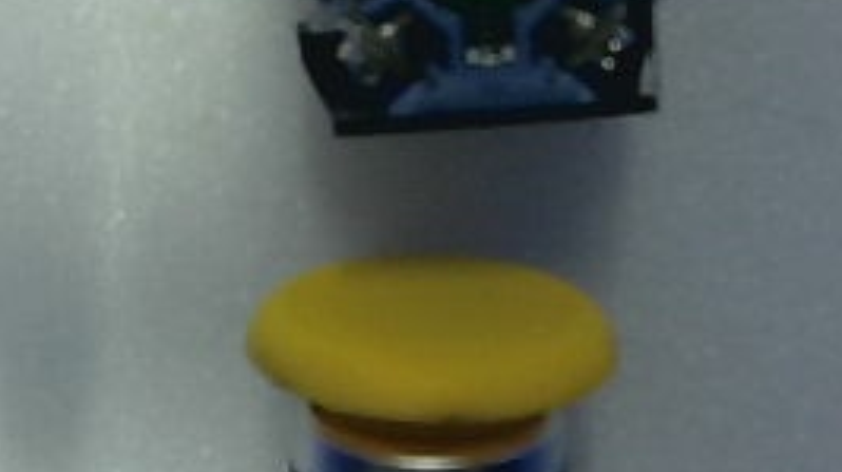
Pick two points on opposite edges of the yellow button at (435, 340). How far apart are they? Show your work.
Real size ≈ 3.8 cm
Edge pixels: (248, 340), (612, 340)
Size in pixels = 612 − 248 = 364 px
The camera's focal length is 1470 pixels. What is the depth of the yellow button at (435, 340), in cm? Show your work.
Depth = focal length × real size ÷ size in pixels = 1470 × 3.8 ÷ 364 = 15.3 cm
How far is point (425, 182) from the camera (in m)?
0.175
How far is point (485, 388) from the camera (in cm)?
14.5
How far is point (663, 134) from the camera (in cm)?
17.4
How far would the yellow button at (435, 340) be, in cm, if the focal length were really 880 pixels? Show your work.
Depth = focal length × real size ÷ size in pixels = 880 × 3.8 ÷ 364 = 9.2 cm
